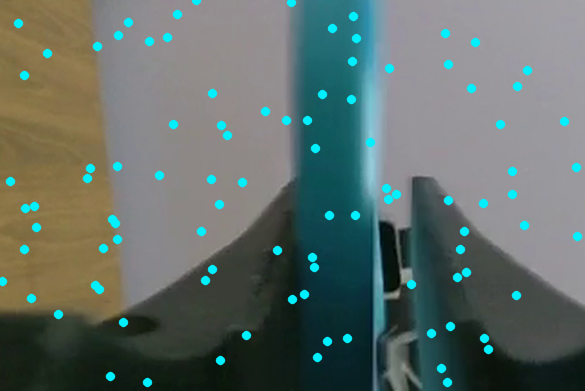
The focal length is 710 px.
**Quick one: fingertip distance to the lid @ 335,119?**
around 4.7cm

